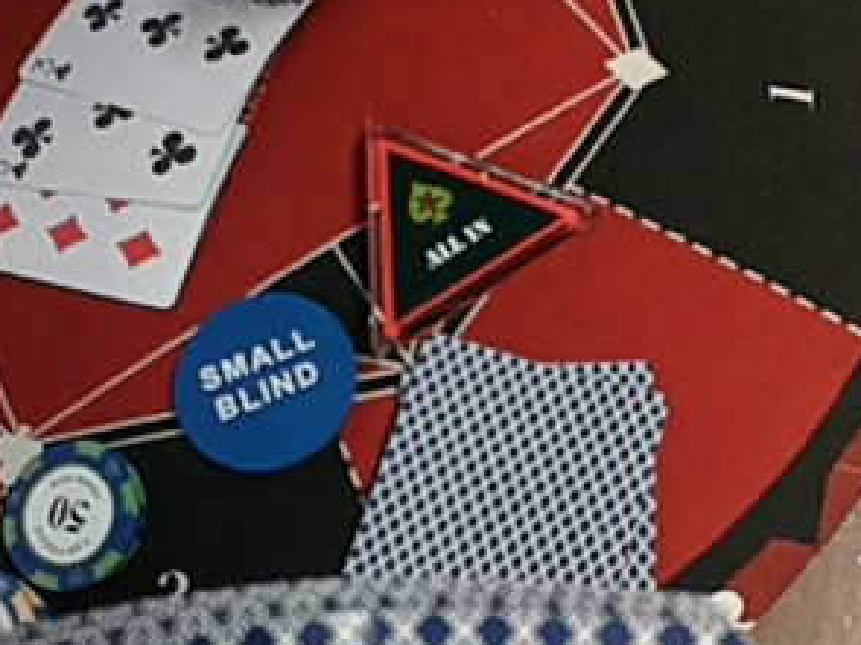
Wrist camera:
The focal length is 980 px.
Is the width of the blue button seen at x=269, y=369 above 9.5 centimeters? No.
